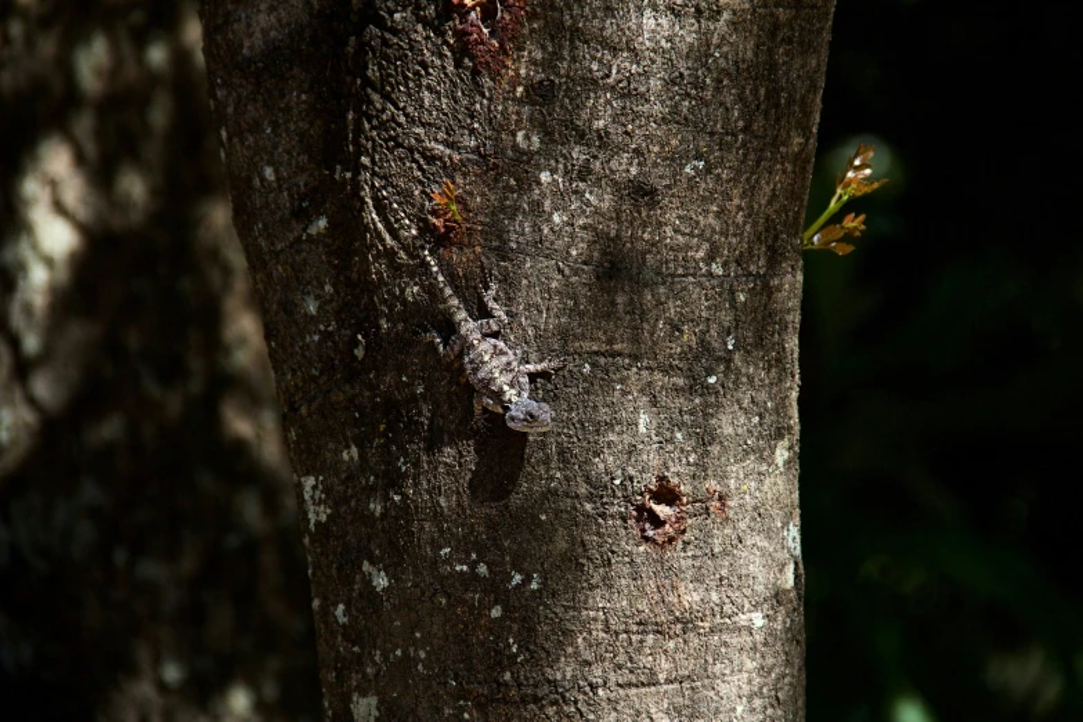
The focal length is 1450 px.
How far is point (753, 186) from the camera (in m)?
1.122
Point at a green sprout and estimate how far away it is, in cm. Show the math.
Location: (838, 201)
Edges: (822, 249), (873, 145)
Size in the image = √((873 - 822)² + (249 - 145)²) = 116 px
Actual size ≈ 10.1 cm
Depth = focal length × actual size / size in the image = 1450 × 10.1 / 116 = 126.2 cm
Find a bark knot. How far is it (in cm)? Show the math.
Location: (661, 513)
Edges: (656, 547), (667, 476)
Size in the image = √((667 - 656)² + (547 - 476)²) = 72 px
Actual size ≈ 5.4 cm
Depth = focal length × actual size / size in the image = 1450 × 5.4 / 72 = 108.8 cm
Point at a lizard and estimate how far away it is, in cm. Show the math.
Location: (491, 360)
Edges: (421, 249), (538, 432)
Size in the image = √((538 - 421)² + (432 - 249)²) = 217 px
Actual size ≈ 16.0 cm
Depth = focal length × actual size / size in the image = 1450 × 16.0 / 217 = 106.9 cm
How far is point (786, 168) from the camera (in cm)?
114.4
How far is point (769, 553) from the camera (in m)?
1.152
